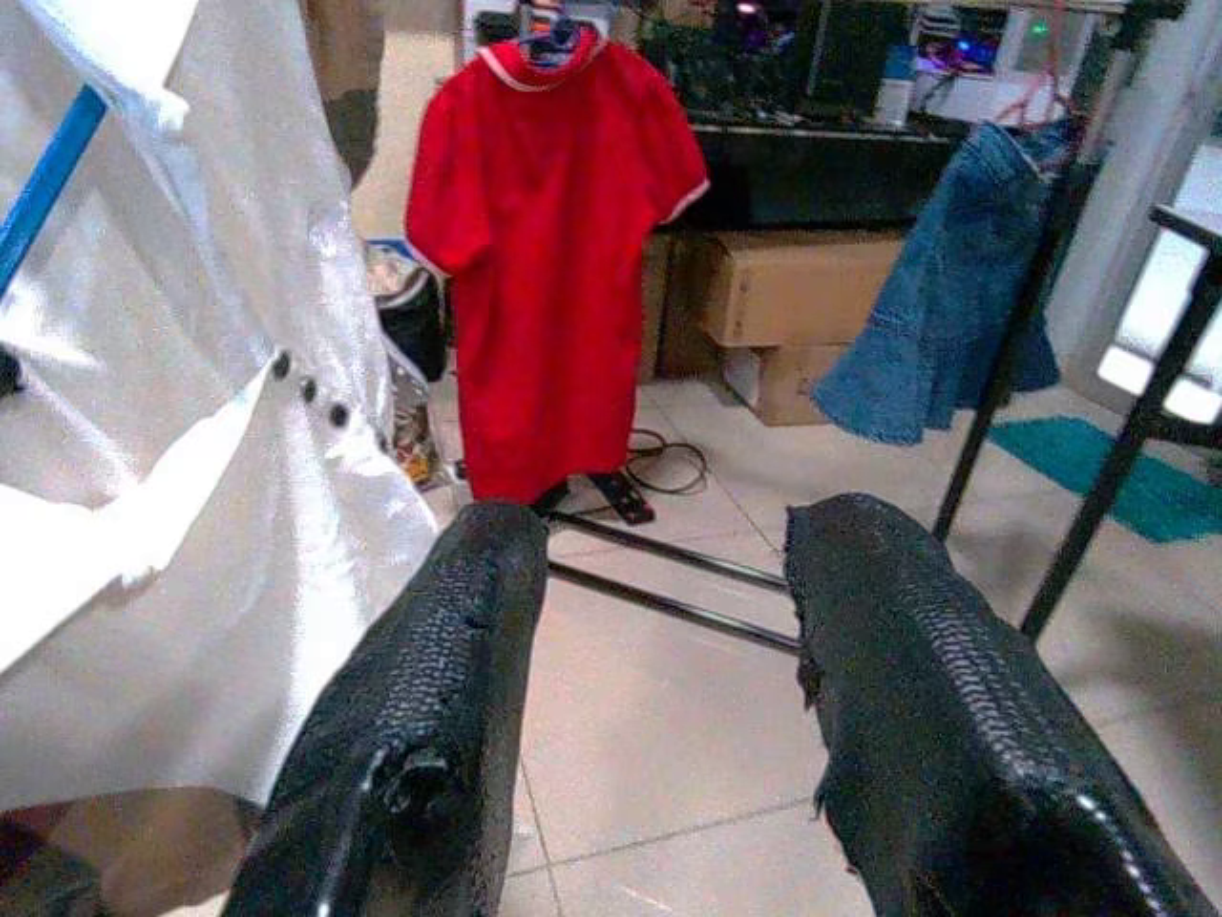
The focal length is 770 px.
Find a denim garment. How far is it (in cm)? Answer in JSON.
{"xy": [957, 289], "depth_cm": 81.9}
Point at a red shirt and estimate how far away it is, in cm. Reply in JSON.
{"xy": [554, 230], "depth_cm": 105.4}
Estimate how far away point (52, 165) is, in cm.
23.5
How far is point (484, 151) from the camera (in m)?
0.988
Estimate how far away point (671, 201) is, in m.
1.095
